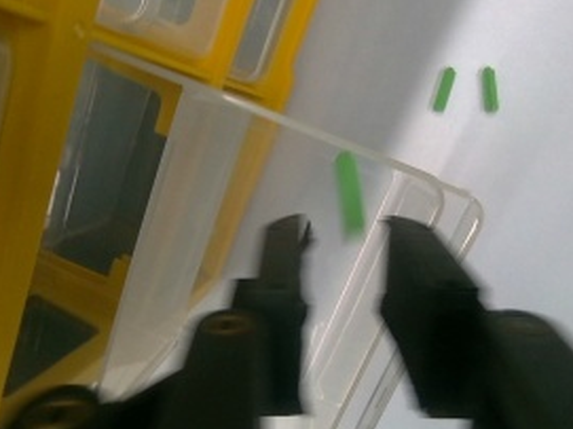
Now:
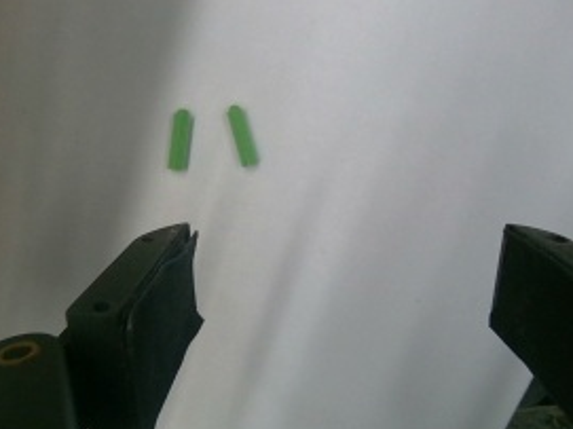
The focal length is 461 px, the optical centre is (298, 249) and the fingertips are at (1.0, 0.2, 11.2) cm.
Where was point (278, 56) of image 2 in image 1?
[525, 33]
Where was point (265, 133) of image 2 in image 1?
[505, 88]
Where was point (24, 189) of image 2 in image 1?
[324, 116]
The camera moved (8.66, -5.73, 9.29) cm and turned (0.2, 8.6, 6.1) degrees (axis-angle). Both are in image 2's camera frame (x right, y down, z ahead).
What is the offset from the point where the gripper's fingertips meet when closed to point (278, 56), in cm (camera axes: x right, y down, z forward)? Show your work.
In image 1: (525, 33)
Lens distortion: small
Corrected for the turn = (525, 33) rotated by (-0.2, -8.6, -6.1) degrees = (422, 29)
Parallax in x = 422 - 278 = 144 px
Pixels from centre = 422 - 298 = 124 px
Depth = (focal length × move right - pixels from centre × move ahead) / parallax = (461 × 8.66 - 124 × 9.29) / 144 = (3992.26 - 1151.96) / 144 = 2840.3 / 144 = 19.7 cm
Right of the camera = (x - centre x) × depth / focal length = (278 - 298) × 19.7 / 461 = -0.9 cm
Down from the camera = (y - centre y) × depth / focal length = (56 - 249) × 19.7 / 461 = -8.2 cm
Offset = (right, down, depth) - fingertips = (-0.9, -8.2, 19.7) - (1.0, 0.2, 11.2) = (-1.9, -8.4, 8.5) cm
Would the fingertips close on that exact spot? no
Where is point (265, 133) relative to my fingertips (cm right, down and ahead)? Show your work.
In image 1: (505, 88)
Lens distortion: small
Corrected for the turn = (505, 88) rotated by (-0.2, -8.6, -6.1) degrees = (410, 81)
Parallax in x = 410 - 265 = 145 px
Pixels from centre = 410 - 298 = 112 px
Depth = (focal length × move right - pixels from centre × move ahead) / parallax = (461 × 8.66 - 112 × 9.29) / 145 = (3992.26 - 1040.48) / 145 = 2951.78 / 145 = 20.4 cm
Right of the camera = (x - centre x) × depth / focal length = (265 - 298) × 20.4 / 461 = -1.5 cm
Down from the camera = (y - centre y) × depth / focal length = (133 - 249) × 20.4 / 461 = -5.1 cm
Offset = (right, down, depth) - fingertips = (-1.5, -5.1, 20.4) - (1.0, 0.2, 11.2) = (-2.5, -5.3, 9.2) cm
Would the fingertips close on that exact spot? no
